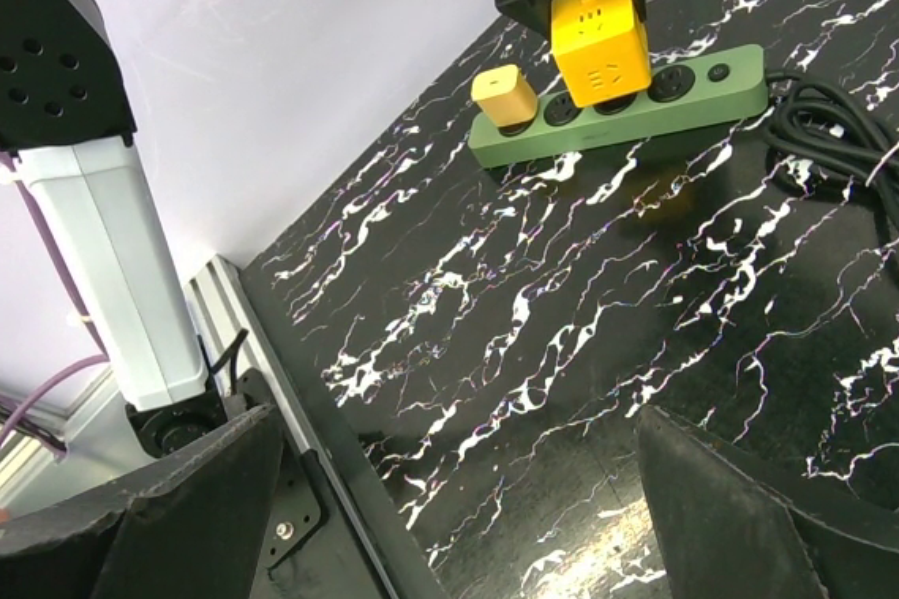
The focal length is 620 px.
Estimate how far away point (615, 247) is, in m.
0.478
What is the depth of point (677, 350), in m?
0.418
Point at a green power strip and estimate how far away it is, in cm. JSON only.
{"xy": [730, 98], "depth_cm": 45.3}
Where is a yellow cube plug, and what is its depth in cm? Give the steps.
Location: (601, 38)
Opposite edges: (554, 60), (643, 26)
Apparent span = √((643 - 554)² + (60 - 26)²) = 95 px
True span ≈ 6.4 cm
Distance = focal length · true span / apparent span = 620 · 6.4 / 95 = 41.8 cm
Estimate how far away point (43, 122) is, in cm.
28.8
